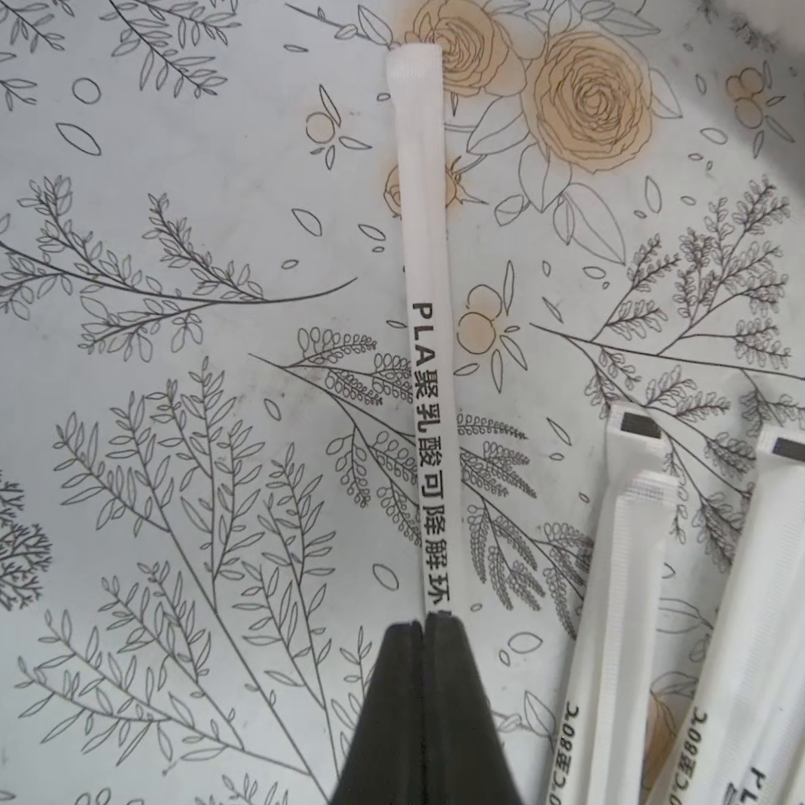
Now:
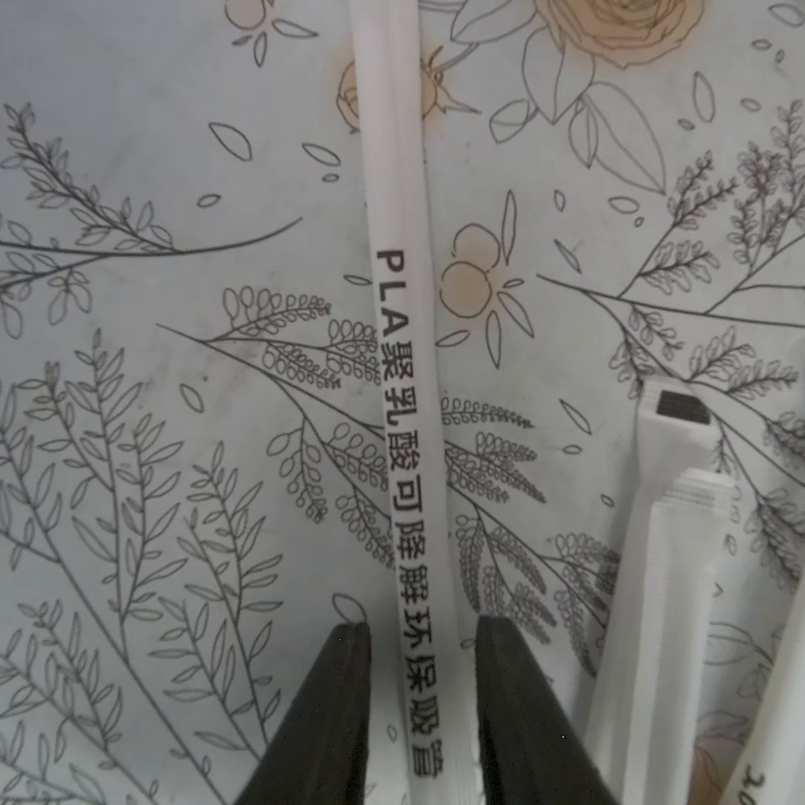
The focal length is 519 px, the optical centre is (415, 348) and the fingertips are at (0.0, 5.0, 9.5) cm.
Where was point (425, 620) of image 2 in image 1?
[444, 583]
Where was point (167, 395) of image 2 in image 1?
[254, 407]
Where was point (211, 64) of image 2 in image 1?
[294, 167]
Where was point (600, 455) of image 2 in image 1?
[578, 462]
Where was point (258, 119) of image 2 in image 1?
[327, 206]
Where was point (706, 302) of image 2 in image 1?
[658, 346]
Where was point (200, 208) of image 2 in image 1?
[283, 270]
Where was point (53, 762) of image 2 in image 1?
[156, 690]
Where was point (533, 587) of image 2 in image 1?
[527, 564]
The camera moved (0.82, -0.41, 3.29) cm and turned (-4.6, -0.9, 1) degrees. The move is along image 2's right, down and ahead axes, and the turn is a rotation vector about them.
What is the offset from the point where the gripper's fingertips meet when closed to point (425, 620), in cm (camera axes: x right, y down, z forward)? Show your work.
Same point in image 1: (444, 583)
Lens distortion: small
With the camera's turn undone = (444, 583) rotated by (4.6, 0.9, -1) degrees = (455, 534)
Shift in y = 534 - 620 = -86 px
Pixels from centre = 534 - 348 = 186 px
Depth = (focal length * move down - pixels from centre * move ahead) / shift = (519 * (-0.41) - 186 * 3.29) / (-86) = (-212.79 - 611.94) / (-86) = -824.73 / (-86) = 9.6 cm
Right of the camera ~ 0.2 cm
Down from the camera ~ 4.7 cm
From the fingertips = (right, down, depth) - fingertips = (0.2, 4.7, 9.6) - (0.0, 5.0, 9.5) = (0.2, -0.3, 0.1) cm
Between the fingers? yes
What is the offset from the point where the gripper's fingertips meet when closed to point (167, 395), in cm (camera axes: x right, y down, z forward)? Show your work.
Same point in image 1: (254, 407)
Lens distortion: small
With the camera's turn undone = (254, 407) rotated by (4.6, 0.9, -1) degrees = (265, 368)
Shift in x = 265 - 167 = 98 px
Pixels from centre = 265 - 415 = -150 px
Depth = (focal length * move right - pixels from centre * move ahead) / shift = (519 * 0.82 - (-150) * 3.29) / 98 = (425.58 - (-493.5)) / 98 = 919.08 / 98 = 9.4 cm
Right of the camera = (x - centre x) * depth / focal length = (167 - 415) * 9.4 / 519 = -4.5 cm
Down from the camera = (y - centre y) * depth / focal length = (395 - 348) * 9.4 / 519 = 0.9 cm
From the fingertips = (right, down, depth) - fingertips = (-4.5, 0.9, 9.4) - (0.0, 5.0, 9.5) = (-4.5, -4.1, -0.1) cm
Between the fingers? no
